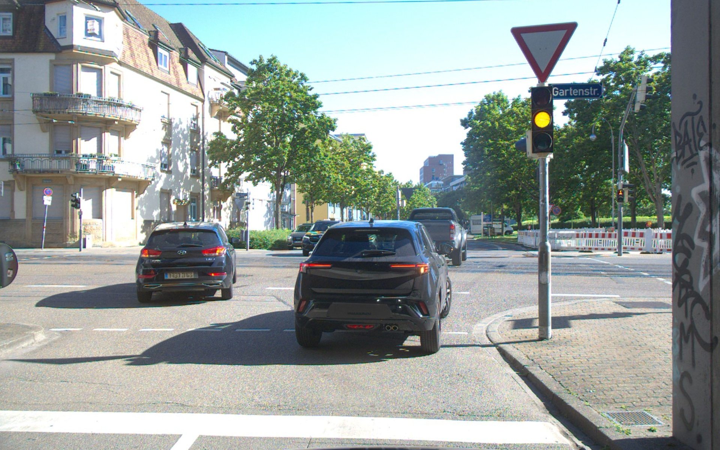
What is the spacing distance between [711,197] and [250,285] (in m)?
11.7

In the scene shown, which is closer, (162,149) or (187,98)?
(162,149)

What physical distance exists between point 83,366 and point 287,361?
7.37 feet

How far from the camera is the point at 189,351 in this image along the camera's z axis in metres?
7.37

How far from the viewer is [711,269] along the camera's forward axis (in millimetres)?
3883

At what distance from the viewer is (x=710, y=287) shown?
12.8 feet

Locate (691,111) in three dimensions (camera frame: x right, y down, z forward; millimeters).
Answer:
(2211, -707, 4112)

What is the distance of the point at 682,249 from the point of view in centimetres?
423

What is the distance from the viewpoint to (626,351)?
6.98m

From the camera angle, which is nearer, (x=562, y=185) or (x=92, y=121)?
(x=92, y=121)

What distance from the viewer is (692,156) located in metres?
4.08

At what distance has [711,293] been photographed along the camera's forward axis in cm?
388

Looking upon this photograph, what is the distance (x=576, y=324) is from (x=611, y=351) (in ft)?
6.08

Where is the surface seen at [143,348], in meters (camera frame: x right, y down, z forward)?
(-2.79, 1.52, 7.58)

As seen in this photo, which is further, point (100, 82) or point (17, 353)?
point (100, 82)

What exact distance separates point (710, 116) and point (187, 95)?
46.3 meters

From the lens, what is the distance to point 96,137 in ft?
120

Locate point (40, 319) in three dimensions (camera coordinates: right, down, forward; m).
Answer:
(-5.30, 1.52, 9.87)

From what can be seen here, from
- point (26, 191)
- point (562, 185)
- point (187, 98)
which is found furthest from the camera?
point (562, 185)

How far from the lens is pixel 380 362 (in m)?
6.67

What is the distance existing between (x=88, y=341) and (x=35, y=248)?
31742 mm

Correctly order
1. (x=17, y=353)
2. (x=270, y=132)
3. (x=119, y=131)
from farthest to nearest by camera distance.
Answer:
(x=270, y=132), (x=119, y=131), (x=17, y=353)

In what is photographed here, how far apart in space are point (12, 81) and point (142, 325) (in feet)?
109
